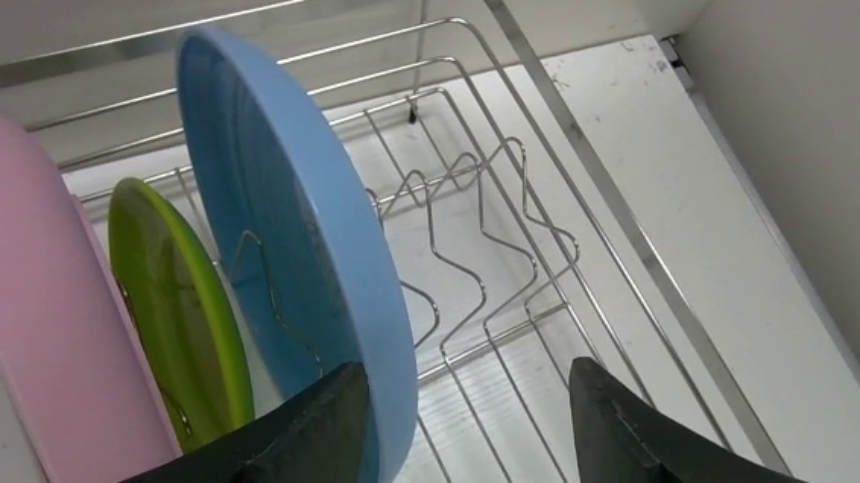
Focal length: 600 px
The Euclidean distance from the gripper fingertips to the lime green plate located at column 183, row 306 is 0.205 m.
